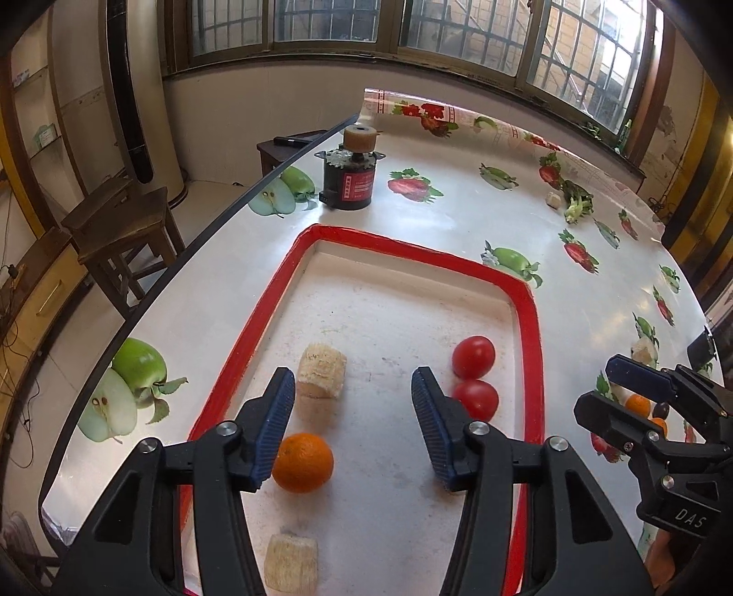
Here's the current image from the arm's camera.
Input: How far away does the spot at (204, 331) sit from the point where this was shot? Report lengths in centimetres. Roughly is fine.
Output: 19
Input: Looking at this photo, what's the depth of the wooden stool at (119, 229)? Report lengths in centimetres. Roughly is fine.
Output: 70
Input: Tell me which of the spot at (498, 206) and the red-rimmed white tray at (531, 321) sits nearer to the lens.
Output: red-rimmed white tray at (531, 321)
